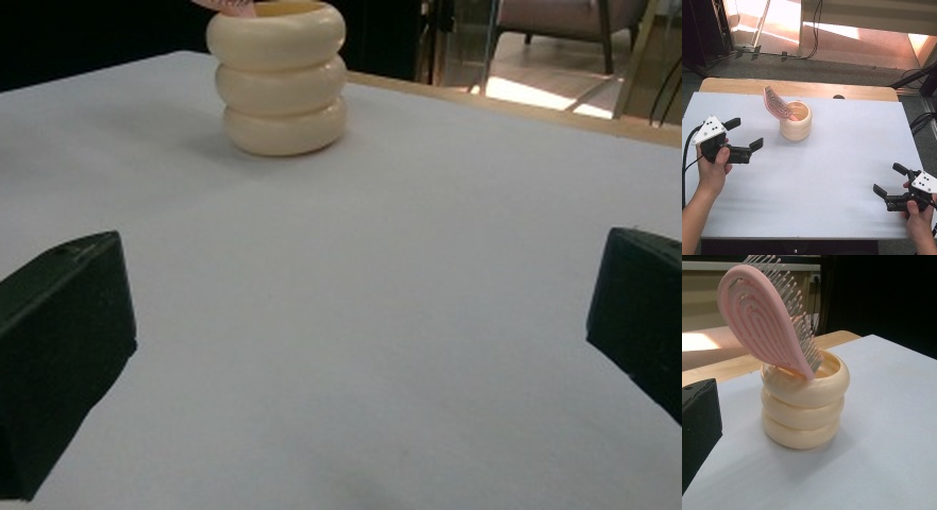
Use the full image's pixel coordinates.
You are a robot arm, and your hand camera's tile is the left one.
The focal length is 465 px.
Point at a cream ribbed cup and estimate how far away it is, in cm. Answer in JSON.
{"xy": [278, 77], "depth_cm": 32.7}
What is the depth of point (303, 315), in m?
0.22
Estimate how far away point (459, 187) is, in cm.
31.1
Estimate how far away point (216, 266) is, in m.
0.25
